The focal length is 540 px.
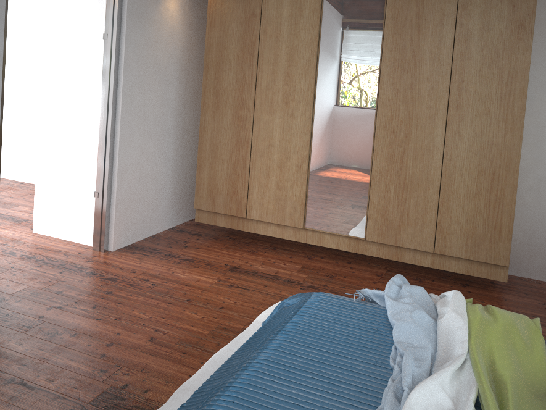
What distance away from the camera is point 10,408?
6.83 ft

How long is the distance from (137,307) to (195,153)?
186cm

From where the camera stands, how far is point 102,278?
130 inches

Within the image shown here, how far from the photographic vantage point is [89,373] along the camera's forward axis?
233 cm

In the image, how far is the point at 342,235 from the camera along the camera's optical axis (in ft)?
12.3

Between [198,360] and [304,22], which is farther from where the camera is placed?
[304,22]

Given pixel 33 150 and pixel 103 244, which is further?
pixel 33 150

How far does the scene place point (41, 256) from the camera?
11.7ft

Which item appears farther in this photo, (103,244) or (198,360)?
(103,244)

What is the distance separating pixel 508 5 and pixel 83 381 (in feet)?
9.67

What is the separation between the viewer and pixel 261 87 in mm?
3747

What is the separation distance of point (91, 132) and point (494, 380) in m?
2.88

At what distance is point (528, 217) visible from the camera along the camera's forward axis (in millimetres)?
3804

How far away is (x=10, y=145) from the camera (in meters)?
5.57

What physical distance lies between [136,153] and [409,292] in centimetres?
221

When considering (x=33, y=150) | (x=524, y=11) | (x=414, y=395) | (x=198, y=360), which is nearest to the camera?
(x=414, y=395)

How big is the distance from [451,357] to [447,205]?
163 centimetres

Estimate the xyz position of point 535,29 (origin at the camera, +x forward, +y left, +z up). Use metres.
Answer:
(3.54, -1.80, 1.19)

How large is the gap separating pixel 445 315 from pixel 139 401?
47.5 inches

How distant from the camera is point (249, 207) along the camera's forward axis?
396 centimetres

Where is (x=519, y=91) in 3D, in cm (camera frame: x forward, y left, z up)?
(313, -146, 67)

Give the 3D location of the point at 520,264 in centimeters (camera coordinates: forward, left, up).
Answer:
(389, -173, -41)

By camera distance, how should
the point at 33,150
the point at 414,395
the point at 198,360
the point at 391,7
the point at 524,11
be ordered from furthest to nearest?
the point at 33,150 > the point at 391,7 > the point at 524,11 > the point at 198,360 > the point at 414,395
